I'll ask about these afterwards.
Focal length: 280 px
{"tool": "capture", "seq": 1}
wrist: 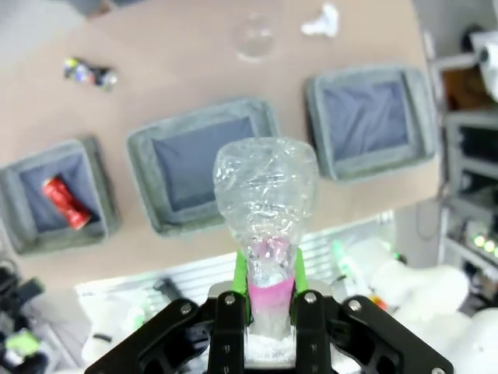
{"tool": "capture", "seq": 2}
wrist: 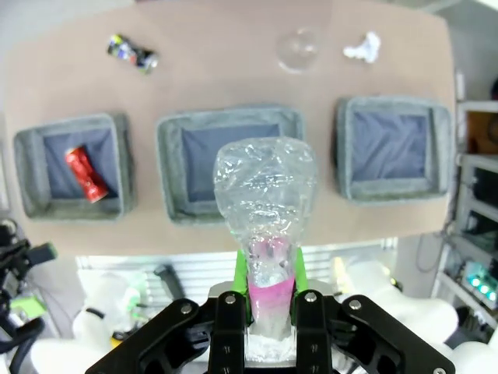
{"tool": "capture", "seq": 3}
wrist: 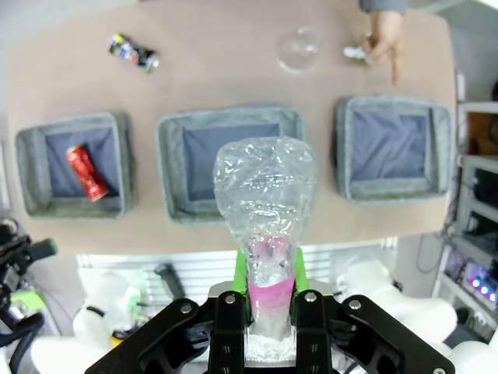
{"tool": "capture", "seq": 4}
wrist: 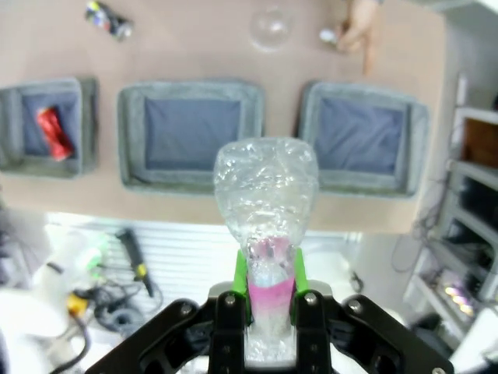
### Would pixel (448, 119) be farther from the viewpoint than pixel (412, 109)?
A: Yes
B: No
A: Yes

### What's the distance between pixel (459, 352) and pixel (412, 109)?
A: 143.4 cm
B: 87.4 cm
A: 143.4 cm

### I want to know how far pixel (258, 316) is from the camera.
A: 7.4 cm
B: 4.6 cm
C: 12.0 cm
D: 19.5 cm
C: 12.0 cm

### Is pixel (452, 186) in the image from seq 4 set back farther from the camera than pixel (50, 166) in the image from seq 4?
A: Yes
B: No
A: Yes

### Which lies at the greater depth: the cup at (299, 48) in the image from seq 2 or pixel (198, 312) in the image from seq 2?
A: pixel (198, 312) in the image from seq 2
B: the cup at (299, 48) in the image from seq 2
B: the cup at (299, 48) in the image from seq 2

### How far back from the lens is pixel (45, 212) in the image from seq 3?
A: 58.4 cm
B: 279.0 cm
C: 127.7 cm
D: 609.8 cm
A: 58.4 cm

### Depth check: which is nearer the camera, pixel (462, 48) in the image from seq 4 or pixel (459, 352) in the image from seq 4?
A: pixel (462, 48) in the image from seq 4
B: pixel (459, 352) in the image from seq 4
B: pixel (459, 352) in the image from seq 4

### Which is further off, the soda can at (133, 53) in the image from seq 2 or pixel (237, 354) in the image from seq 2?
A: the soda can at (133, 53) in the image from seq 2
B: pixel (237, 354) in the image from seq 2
A: the soda can at (133, 53) in the image from seq 2

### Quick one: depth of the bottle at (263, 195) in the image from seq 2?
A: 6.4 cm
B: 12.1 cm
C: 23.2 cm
B: 12.1 cm

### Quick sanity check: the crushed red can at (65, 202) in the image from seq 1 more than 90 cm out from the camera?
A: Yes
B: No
B: No

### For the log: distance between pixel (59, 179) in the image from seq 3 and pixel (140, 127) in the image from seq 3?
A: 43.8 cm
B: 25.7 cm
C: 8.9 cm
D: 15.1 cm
B: 25.7 cm

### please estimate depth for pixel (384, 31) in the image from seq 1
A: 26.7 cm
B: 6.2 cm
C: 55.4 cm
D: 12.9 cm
C: 55.4 cm

